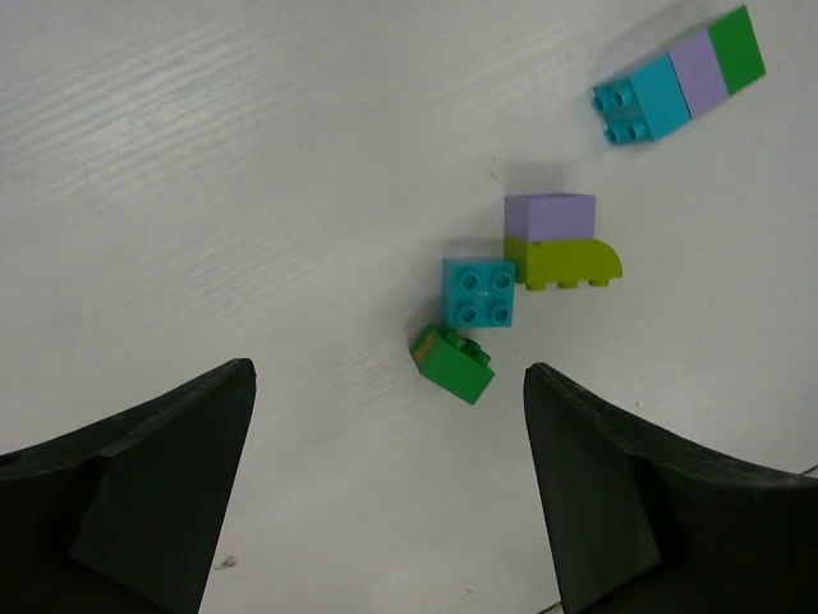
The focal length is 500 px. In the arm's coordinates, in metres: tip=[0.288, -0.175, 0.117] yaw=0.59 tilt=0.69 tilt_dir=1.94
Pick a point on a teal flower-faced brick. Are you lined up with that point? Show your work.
Teal flower-faced brick: pixel (643, 108)
Going straight down, the gripper lands at: (355, 306)
Error right in the picture: about 0.121 m
Error up in the picture: about 0.091 m
Picture right, in the arm's axes = (cos(yaw), sin(yaw)) = (cos(0.59), sin(0.59)) = (0.831, 0.556)
Picture up, in the arm's axes = (-sin(yaw), cos(yaw)) = (-0.556, 0.831)
Move = error right * picture right + error up * picture up = 0.121 * (0.831, 0.556) + 0.091 * (-0.556, 0.831) = (0.050, 0.143) m
New position = tip + move = (0.288, -0.175) + (0.050, 0.143) = (0.338, -0.032) m
Length of the move = sqrt(0.050^2 + 0.143^2) = 0.151 m
Lined up (within 0.02 m)? 0.151 >= 0.02, so no
